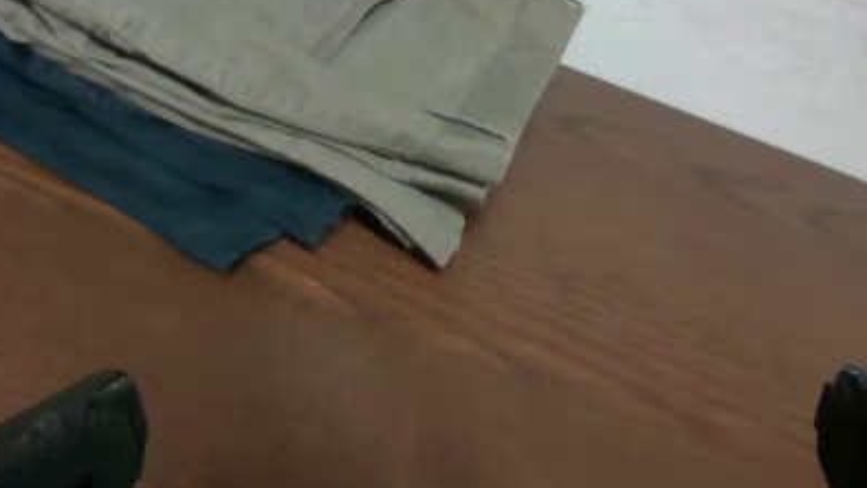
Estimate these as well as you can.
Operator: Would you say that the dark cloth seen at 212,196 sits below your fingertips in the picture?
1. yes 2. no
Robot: 2
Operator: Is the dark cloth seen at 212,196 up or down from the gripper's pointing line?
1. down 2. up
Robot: 1
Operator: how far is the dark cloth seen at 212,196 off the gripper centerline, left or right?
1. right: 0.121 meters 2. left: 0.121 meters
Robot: 2
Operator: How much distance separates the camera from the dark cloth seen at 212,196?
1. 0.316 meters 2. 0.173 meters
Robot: 1
